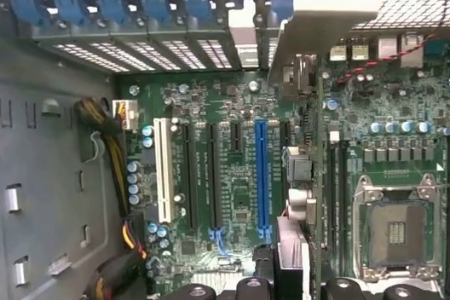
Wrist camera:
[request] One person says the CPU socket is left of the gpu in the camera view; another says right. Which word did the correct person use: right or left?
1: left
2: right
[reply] 2: right
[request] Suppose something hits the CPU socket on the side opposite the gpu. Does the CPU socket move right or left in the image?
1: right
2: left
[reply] 2: left
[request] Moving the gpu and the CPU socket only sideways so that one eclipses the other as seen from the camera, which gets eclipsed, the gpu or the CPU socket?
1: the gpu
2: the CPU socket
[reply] 2: the CPU socket
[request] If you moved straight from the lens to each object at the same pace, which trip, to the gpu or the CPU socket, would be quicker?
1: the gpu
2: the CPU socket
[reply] 1: the gpu
